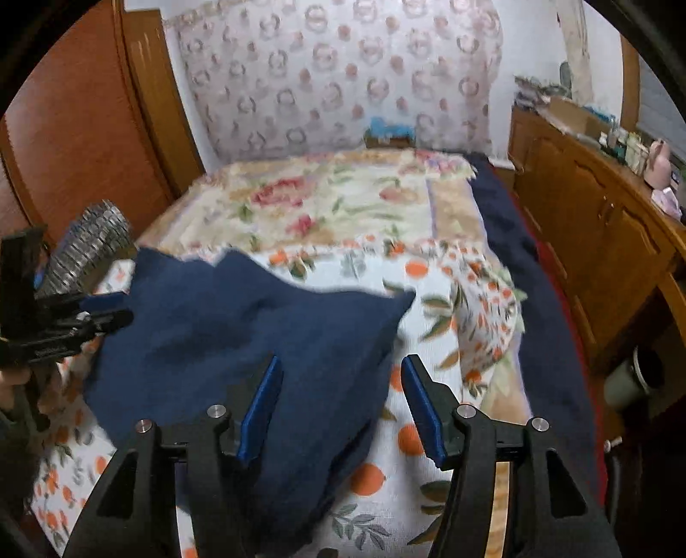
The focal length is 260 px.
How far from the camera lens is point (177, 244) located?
81.9 centimetres

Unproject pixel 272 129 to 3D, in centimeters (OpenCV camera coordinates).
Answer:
(-50.3, -121.6, 164.3)

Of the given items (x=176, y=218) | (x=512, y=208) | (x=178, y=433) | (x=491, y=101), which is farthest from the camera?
(x=491, y=101)

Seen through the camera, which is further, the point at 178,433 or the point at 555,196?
the point at 555,196

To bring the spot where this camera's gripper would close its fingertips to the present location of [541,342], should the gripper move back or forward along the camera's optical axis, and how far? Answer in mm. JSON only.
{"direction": "forward", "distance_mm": 307}

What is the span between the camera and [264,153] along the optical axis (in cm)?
178.7

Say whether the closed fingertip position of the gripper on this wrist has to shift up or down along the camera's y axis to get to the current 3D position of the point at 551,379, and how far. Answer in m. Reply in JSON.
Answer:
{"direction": "down", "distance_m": 0.124}

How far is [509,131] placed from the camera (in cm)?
128.8

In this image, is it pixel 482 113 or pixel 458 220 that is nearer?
pixel 458 220

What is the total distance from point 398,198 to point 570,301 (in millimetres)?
891

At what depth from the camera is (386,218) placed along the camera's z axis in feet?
2.554

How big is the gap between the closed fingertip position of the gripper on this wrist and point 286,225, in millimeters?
756

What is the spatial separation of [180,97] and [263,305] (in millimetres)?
2242

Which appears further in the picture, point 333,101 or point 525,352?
point 333,101

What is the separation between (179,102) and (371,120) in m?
1.448

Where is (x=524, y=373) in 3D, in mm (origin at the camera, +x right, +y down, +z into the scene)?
(348, 147, 407)

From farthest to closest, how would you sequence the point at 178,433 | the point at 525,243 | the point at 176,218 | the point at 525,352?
the point at 176,218 > the point at 525,243 > the point at 525,352 > the point at 178,433

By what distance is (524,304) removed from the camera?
0.506 metres

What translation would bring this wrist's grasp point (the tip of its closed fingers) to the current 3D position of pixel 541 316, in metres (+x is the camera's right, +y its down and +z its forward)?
(0.445, 0.009, 0.345)

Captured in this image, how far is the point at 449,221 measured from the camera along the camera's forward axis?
741mm

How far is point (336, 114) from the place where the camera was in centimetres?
152.8

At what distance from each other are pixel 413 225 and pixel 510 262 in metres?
0.299

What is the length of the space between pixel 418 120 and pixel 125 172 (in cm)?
172.8

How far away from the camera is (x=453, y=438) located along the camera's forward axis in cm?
6.6

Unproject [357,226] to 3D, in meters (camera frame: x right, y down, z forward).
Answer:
(0.048, -0.203, 0.767)

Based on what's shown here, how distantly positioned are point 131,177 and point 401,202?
3.877 ft

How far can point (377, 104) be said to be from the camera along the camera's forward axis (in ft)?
4.710
